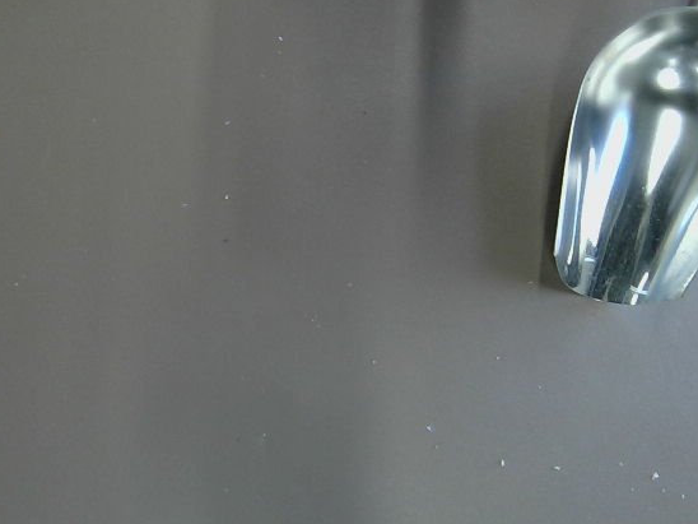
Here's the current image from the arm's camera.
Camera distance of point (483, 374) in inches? 12.6
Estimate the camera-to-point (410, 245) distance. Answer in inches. 12.8
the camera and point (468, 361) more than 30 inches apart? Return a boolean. false
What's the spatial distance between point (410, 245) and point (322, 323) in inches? 2.6
